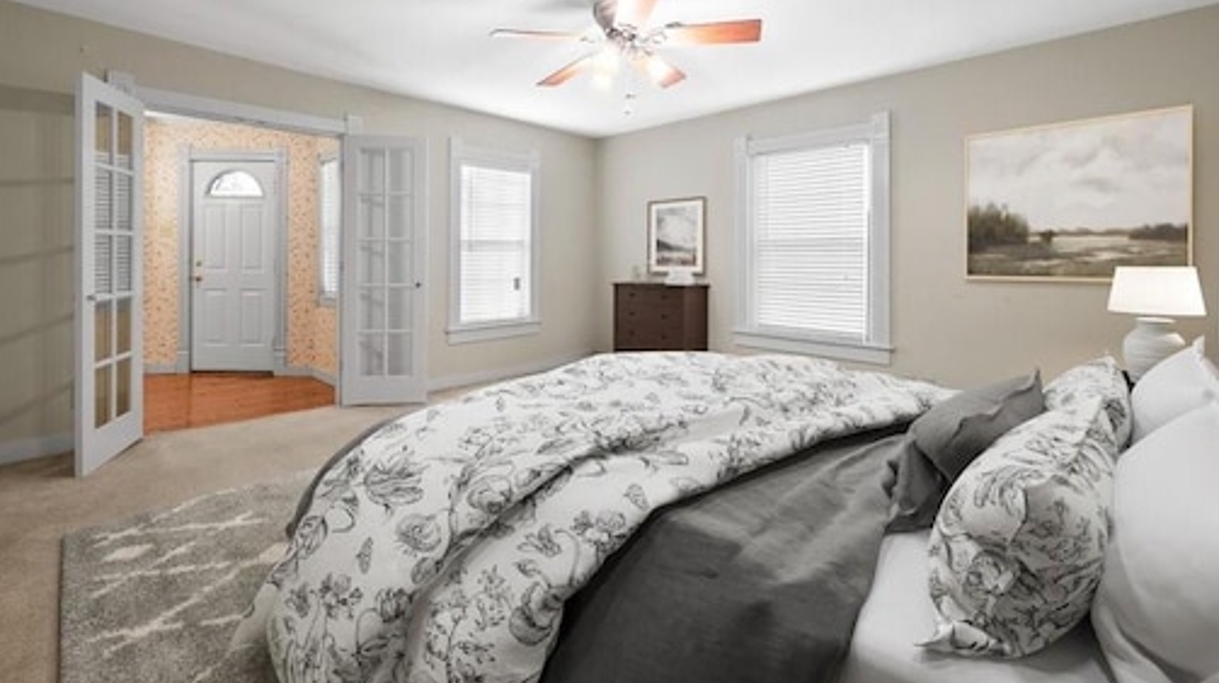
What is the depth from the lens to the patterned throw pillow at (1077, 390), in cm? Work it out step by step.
Opposite edges: (1115, 359), (1115, 445)
Physical size parallel to the image plane ≈ 21.3 cm
Apparent size = 445 − 359 = 86 px
Focal length ≈ 630 px
Depth = focal length × physical size / apparent size = 630 × 21.3 / 86 = 156.0 cm
